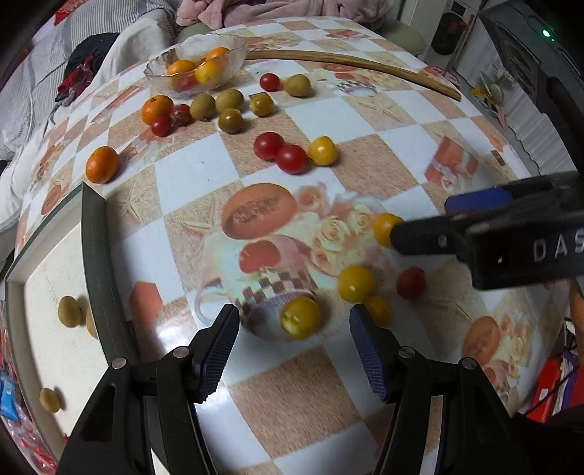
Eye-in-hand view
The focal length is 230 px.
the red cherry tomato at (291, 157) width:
22 mm
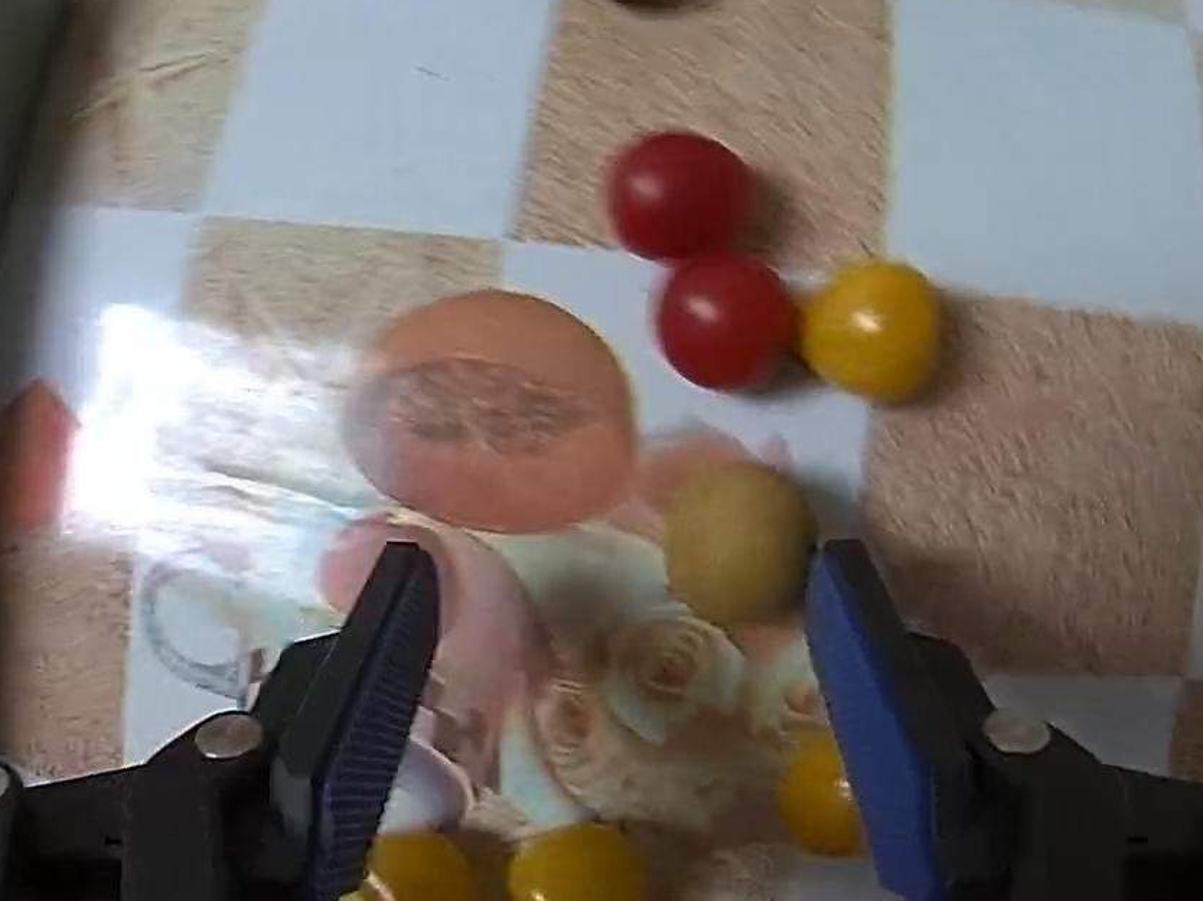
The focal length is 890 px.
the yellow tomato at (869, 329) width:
21 mm
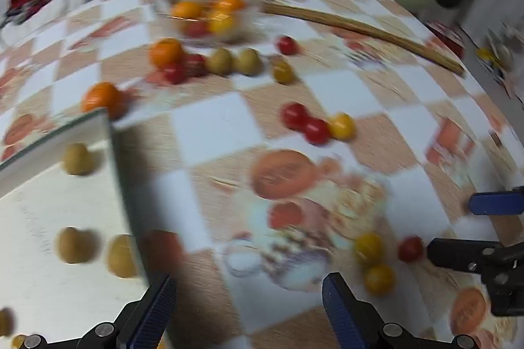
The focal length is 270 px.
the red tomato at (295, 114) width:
22 mm
